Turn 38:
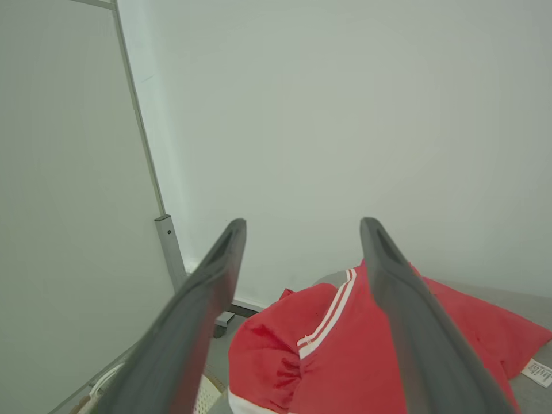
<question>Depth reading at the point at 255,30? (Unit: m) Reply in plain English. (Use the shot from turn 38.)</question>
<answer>The camera is 0.640 meters from the point at 255,30.</answer>
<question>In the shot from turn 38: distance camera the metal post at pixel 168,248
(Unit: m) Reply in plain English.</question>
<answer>That's 0.831 meters.</answer>
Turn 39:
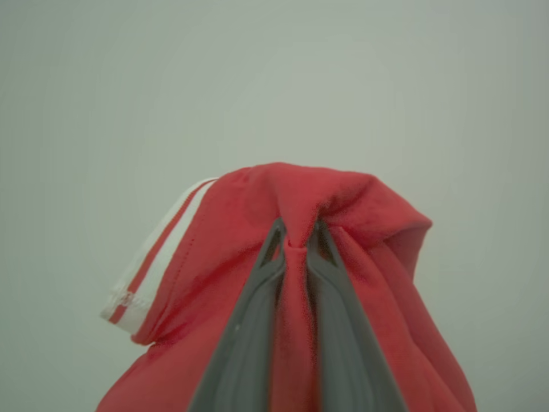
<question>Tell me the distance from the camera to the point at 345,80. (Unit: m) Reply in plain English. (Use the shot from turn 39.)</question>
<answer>0.427 meters or so.</answer>
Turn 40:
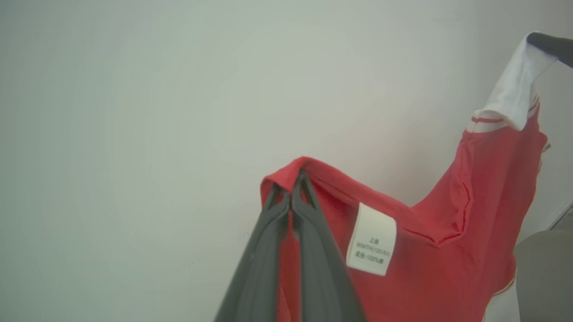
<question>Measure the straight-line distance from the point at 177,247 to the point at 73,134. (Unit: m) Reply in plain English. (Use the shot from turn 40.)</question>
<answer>That's roughly 0.201 meters.</answer>
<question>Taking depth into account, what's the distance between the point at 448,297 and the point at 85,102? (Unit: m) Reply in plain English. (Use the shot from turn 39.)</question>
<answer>Straight line: 0.631 meters.</answer>
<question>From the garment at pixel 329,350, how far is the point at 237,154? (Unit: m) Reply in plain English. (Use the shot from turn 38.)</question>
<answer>Just about 0.574 meters.</answer>
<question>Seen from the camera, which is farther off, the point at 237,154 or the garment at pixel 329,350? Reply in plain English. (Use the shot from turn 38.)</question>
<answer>It's the point at 237,154.</answer>
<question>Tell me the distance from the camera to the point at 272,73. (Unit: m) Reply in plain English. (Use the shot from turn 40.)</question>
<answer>Roughly 0.367 meters.</answer>
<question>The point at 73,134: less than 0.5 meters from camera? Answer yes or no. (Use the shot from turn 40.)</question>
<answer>yes</answer>
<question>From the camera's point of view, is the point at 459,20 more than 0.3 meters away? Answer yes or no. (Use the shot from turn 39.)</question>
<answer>yes</answer>
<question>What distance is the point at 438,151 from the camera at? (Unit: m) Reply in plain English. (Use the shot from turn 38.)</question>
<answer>Close to 0.502 meters.</answer>
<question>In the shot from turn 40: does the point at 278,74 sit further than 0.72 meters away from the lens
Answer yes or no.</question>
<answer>no</answer>
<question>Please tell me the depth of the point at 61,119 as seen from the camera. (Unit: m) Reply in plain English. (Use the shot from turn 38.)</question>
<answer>Roughly 0.599 meters.</answer>
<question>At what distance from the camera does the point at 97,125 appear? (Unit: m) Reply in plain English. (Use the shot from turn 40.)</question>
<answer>It's 0.283 meters away.</answer>
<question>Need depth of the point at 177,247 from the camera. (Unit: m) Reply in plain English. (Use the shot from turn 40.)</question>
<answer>Close to 0.282 meters.</answer>
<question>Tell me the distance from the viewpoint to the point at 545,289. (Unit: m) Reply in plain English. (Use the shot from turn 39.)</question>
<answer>The depth is 0.440 meters.</answer>
